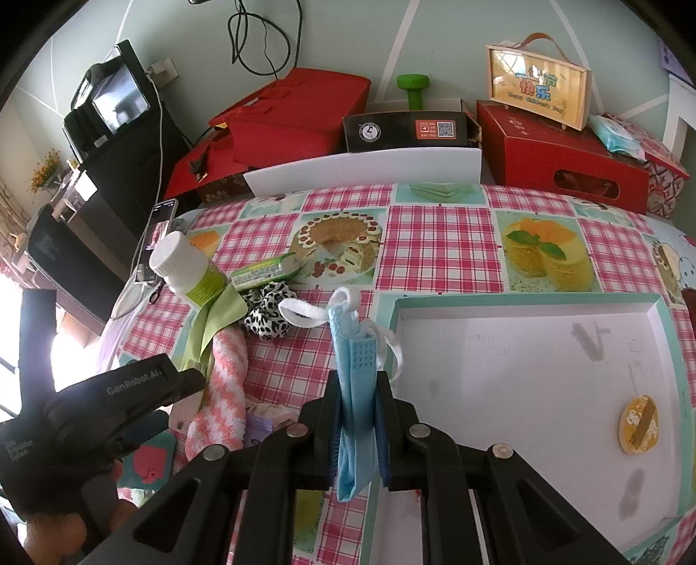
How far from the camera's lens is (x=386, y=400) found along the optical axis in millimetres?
90

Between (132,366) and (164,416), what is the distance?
0.11 metres

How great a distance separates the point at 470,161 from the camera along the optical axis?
1.121ft

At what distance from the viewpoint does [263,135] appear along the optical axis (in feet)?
1.32

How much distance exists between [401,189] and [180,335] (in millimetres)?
351

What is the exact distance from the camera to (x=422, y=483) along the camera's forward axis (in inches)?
2.27

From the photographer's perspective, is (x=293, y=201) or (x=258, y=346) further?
(x=293, y=201)

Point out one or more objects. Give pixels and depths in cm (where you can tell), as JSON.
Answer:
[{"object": "folded blue face mask", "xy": [354, 371], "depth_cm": 9.4}, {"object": "yellow disc", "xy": [638, 426]}, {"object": "white tray", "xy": [526, 362], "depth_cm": 17.7}, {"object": "towel", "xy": [222, 393], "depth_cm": 18.3}]

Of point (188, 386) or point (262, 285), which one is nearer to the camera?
point (188, 386)

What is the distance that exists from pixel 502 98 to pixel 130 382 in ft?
2.21

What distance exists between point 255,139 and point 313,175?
131 millimetres

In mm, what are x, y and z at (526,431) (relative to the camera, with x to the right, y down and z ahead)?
(132, 107, 145)

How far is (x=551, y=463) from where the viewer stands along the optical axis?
0.12 metres

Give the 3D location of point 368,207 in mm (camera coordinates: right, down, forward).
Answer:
(25, -97, 340)

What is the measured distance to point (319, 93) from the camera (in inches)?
17.46

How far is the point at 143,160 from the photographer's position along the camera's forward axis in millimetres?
525

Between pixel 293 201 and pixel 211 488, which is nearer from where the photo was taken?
pixel 211 488

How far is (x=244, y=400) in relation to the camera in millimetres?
179
